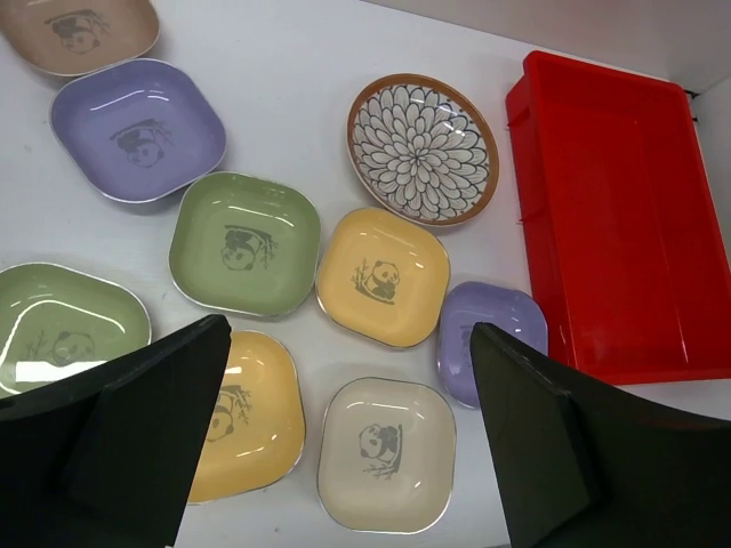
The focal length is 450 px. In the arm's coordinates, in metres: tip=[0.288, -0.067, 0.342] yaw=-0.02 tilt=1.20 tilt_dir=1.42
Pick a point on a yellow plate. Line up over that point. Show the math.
Yellow plate: pixel (384, 268)
Where the gripper would land: (251, 385)
Gap right in the image ≈ 0.140 m
Gap up in the image ≈ 0.138 m
Image right, in the arm's axes = (cos(yaw), sin(yaw)) = (cos(-0.02), sin(-0.02)) = (1.000, -0.020)
Image up, in the arm's axes = (-sin(yaw), cos(yaw)) = (0.020, 1.000)
Move = gap right * image right + gap up * image up = 0.140 * (1.000, -0.020) + 0.138 * (0.020, 1.000) = (0.143, 0.135) m
Goal = tip + move = (0.288, -0.067) + (0.143, 0.135) = (0.431, 0.068) m
Distance to move = sqrt(0.143^2 + 0.135^2) = 0.197 m
Lined up before moving (within 0.02 m)? 0.197 >= 0.02, so no
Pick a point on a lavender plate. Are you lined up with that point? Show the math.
Lavender plate: pixel (141, 130)
Where the gripper would land: (251, 385)
Gap right in the image ≈ -0.137 m
Gap up in the image ≈ 0.258 m
Image right, in the arm's axes = (cos(yaw), sin(yaw)) = (cos(-0.02), sin(-0.02)) = (1.000, -0.020)
Image up, in the arm's axes = (-sin(yaw), cos(yaw)) = (0.020, 1.000)
Move = gap right * image right + gap up * image up = -0.137 * (1.000, -0.020) + 0.258 * (0.020, 1.000) = (-0.132, 0.261) m
Goal = tip + move = (0.288, -0.067) + (-0.132, 0.261) = (0.156, 0.194) m
Distance to move = sqrt((-0.132)^2 + 0.261^2) = 0.292 m
Lined up (within 0.02 m)? 0.292 >= 0.02, so no
